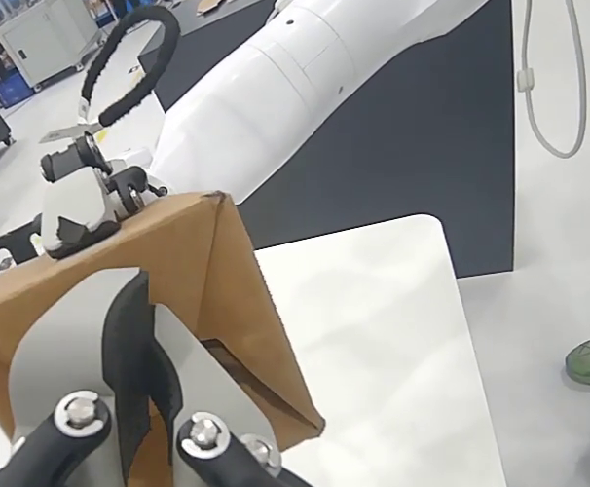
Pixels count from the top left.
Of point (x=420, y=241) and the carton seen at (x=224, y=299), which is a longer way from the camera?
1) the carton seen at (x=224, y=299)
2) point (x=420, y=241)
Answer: 2) point (x=420, y=241)
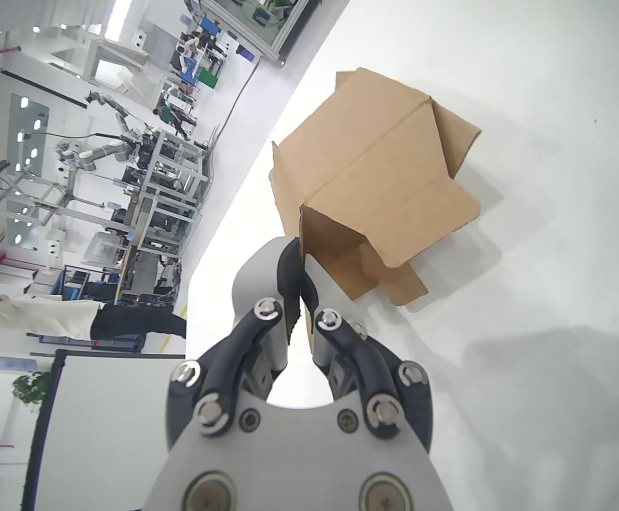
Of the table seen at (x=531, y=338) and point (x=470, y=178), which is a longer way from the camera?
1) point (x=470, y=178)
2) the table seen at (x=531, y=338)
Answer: 1) point (x=470, y=178)
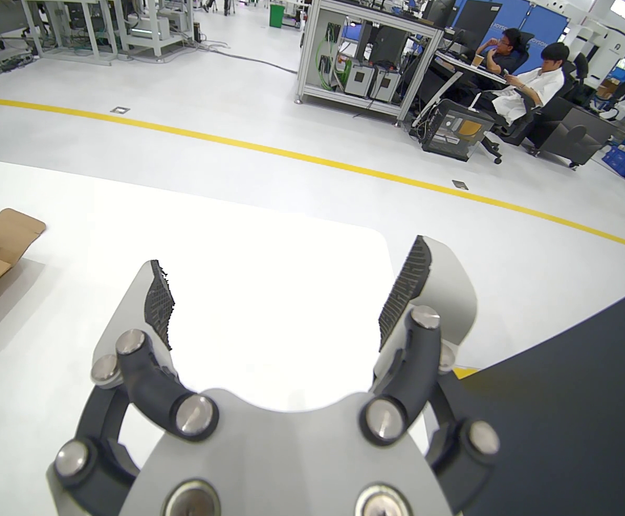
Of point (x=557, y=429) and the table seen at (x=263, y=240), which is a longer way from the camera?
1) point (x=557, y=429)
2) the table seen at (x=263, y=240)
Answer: 1) point (x=557, y=429)
